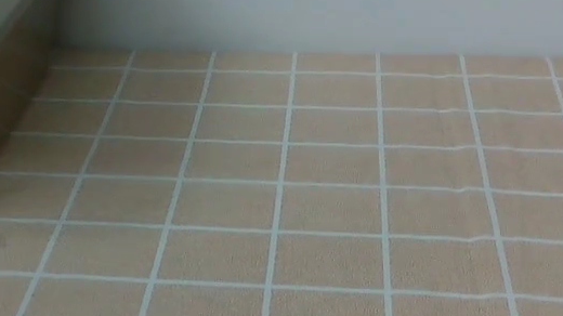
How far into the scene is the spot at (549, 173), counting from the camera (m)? 0.479 meters
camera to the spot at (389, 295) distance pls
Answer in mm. 393 millimeters
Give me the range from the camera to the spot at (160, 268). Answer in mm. 407 millimeters
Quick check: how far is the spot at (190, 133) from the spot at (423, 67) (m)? 0.155 meters
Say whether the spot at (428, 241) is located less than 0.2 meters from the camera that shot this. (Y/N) N
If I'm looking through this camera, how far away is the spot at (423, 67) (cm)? 58.5 centimeters
